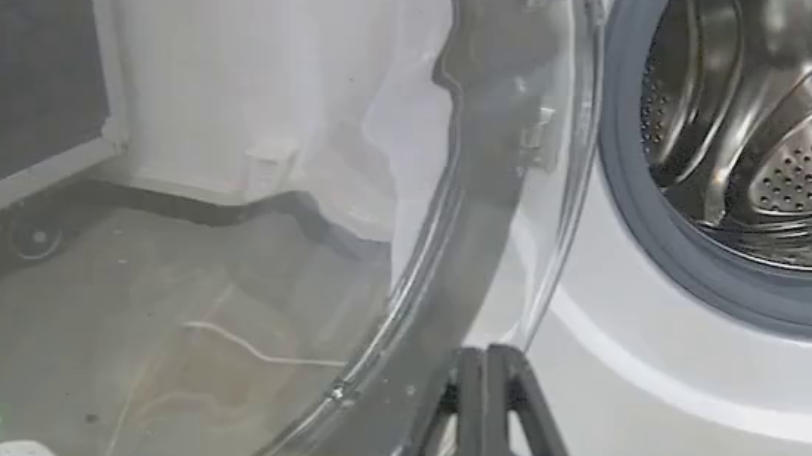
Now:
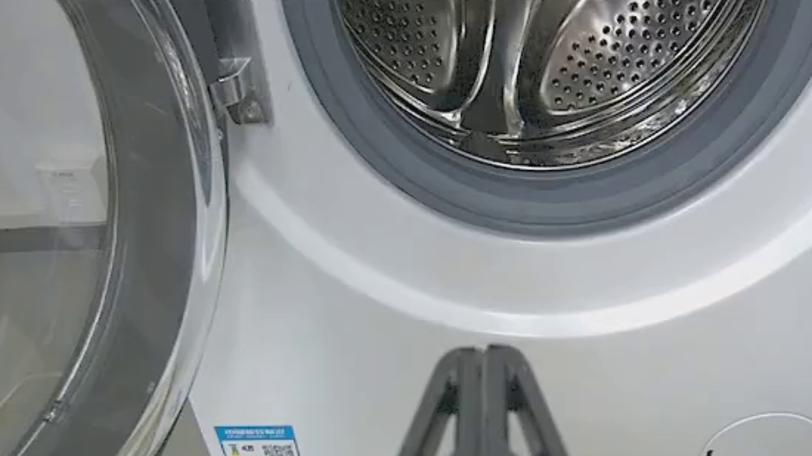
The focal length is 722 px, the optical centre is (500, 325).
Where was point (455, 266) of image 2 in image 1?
[676, 339]
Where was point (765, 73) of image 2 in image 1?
out of view
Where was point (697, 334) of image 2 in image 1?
out of view
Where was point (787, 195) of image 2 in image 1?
out of view
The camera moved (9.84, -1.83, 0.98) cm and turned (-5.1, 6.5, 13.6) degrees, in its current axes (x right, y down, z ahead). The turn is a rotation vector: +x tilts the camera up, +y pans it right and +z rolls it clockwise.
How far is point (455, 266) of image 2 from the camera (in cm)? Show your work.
In image 1: (676, 339)
Lens distortion: small
Without the rotation = (676, 339) rotated by (5.1, -6.5, -13.6) degrees = (583, 244)
Disparity in x = 583 − 455 = 128 px
Pixels from centre = 583 − 500 = 83 px
Depth = (focal length × move right − pixels from centre × move ahead) / disparity = (722 × 9.84 − 83 × 0.98) / 128 = (7104.48 − 81.34) / 128 = 7023.14 / 128 = 54.9 cm
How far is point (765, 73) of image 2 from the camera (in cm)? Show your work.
In image 1: out of view, so can't triangulate
Estimated depth ≈ 46.2 cm
